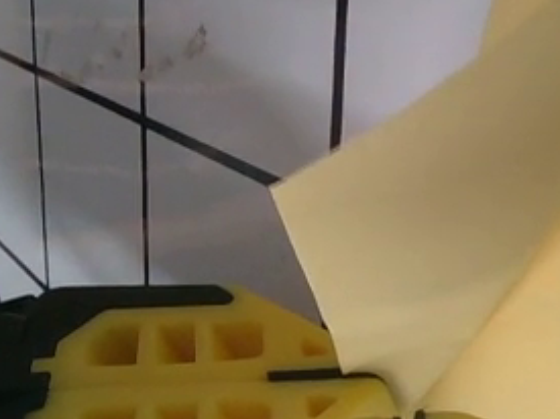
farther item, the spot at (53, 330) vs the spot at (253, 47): spot at (253, 47)
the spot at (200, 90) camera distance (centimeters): 23.4
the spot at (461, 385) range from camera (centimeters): 15.9
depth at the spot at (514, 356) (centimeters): 14.8
